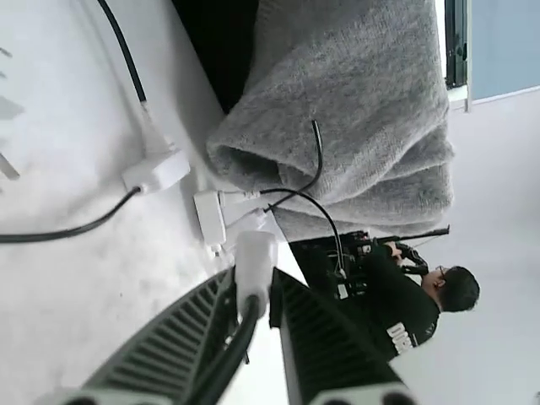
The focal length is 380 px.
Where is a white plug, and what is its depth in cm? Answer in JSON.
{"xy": [255, 254], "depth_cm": 12.6}
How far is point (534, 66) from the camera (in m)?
1.550
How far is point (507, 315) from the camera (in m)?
1.950
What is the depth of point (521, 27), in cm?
146.6
